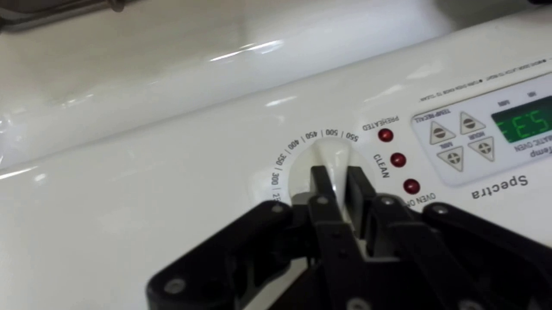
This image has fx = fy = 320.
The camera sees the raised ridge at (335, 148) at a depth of 193 millimetres.
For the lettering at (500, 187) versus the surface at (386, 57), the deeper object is the surface at (386, 57).
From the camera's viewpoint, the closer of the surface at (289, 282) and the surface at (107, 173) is the surface at (289, 282).
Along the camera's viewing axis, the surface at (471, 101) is 208 millimetres out.
